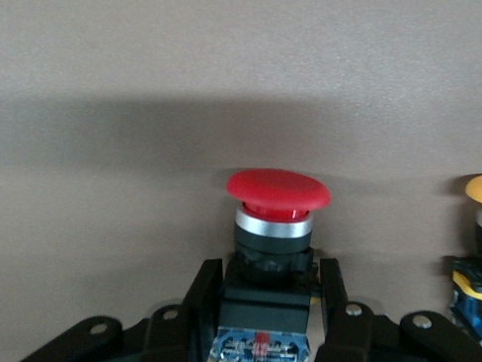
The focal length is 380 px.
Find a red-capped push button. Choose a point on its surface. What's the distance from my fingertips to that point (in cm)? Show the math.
Where the fingertips would meet: pixel (270, 279), depth ≈ 16.4 cm
Red-capped push button: pixel (277, 195), depth ≈ 13.3 cm
Ahead = object depth − fingertip depth = 13.3 − 16.4 = -3.1 cm
Right of the fingertips ≈ 0.4 cm
Down from the fingertips ≈ -4.1 cm
Total distance = √(ahead² + right² + down²) = √((-3.1)² + 0.4² + (-4.1)²) = 5.2 cm
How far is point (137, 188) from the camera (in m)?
0.156
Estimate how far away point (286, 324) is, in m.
0.135
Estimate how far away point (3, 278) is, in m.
0.157
